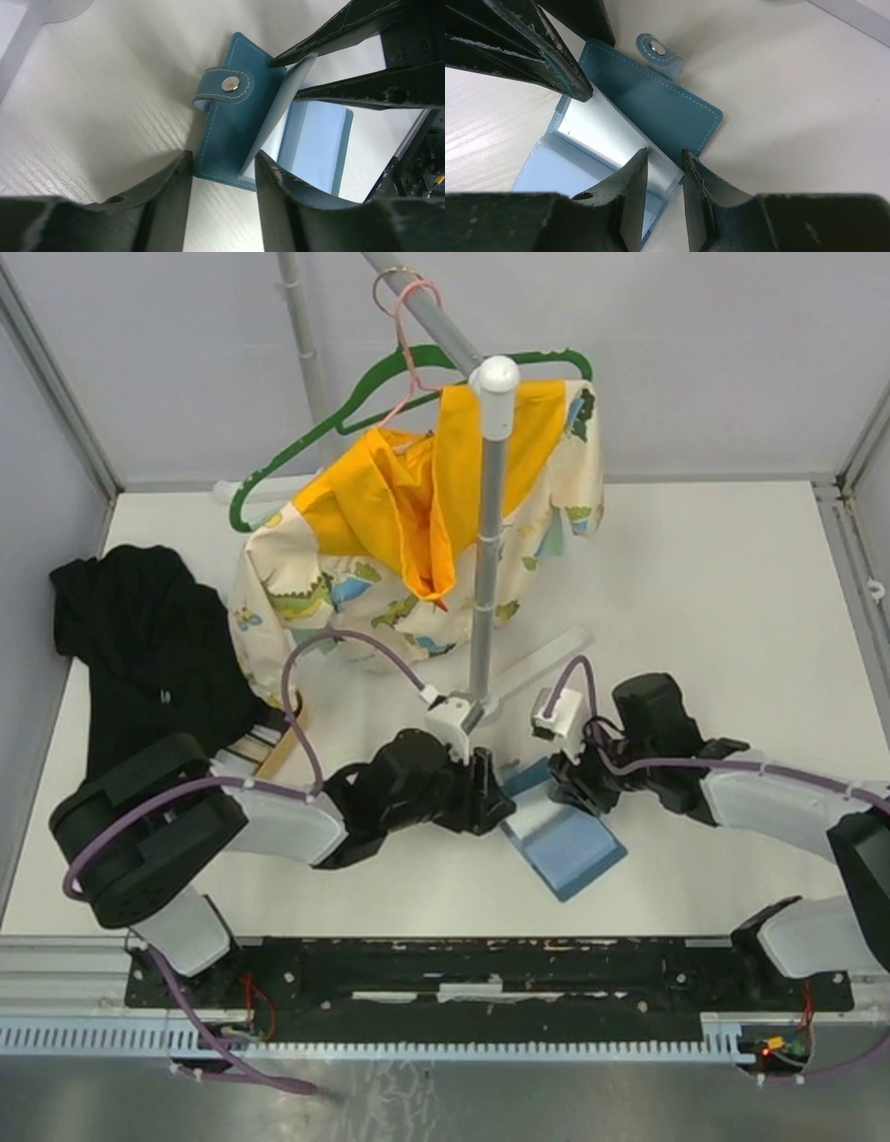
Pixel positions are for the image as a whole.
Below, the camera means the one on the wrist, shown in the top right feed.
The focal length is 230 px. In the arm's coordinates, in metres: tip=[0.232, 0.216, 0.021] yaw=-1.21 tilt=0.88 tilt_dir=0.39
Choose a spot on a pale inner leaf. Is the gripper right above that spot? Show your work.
Pale inner leaf: pixel (602, 139)
Going straight down, the gripper lands at: (664, 150)
Offset right in the image ≈ -0.044 m
Offset up in the image ≈ 0.008 m
Image right, in the arm's axes = (cos(yaw), sin(yaw)) = (cos(-1.21), sin(-1.21)) = (0.353, -0.936)
Image up, in the arm's axes = (-sin(yaw), cos(yaw)) = (0.936, 0.353)
Move = offset right × image right + offset up × image up = -0.044 × (0.353, -0.936) + 0.008 × (0.936, 0.353) = (-0.008, 0.044) m
New position = tip + move = (0.232, 0.216) + (-0.008, 0.044) = (0.224, 0.260) m
Distance to move = √((-0.008)² + 0.044²) = 0.045 m
Lined up (within 0.02 m)? 0.045 ≥ 0.02, so no
